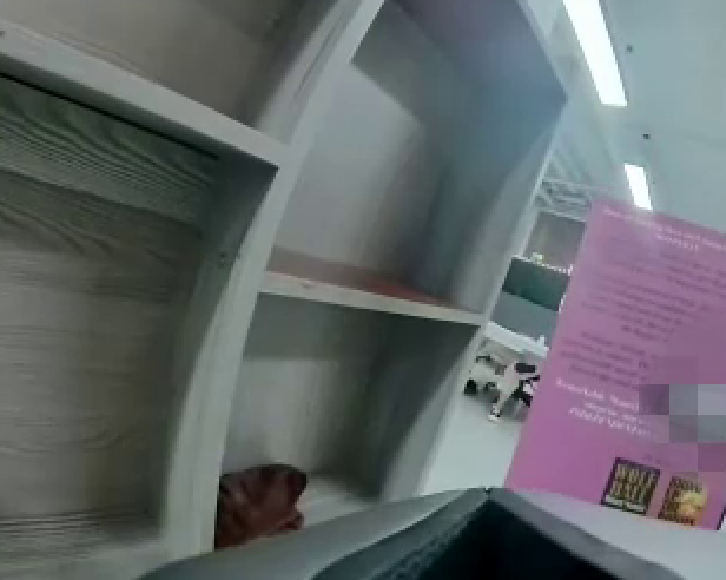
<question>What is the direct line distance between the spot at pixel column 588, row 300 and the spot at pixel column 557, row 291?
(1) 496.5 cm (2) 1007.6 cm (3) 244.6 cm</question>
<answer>3</answer>
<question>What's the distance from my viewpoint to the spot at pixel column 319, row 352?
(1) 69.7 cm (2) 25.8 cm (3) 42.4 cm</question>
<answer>3</answer>
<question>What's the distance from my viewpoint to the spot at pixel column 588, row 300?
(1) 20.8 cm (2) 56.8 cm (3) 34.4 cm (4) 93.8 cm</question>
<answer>1</answer>
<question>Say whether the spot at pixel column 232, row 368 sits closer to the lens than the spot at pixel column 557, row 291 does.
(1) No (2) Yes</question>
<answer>2</answer>
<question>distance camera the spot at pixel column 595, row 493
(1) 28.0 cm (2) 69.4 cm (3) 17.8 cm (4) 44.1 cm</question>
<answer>3</answer>
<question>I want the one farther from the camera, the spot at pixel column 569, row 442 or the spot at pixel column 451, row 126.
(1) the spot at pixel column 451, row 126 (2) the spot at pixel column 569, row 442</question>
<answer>1</answer>
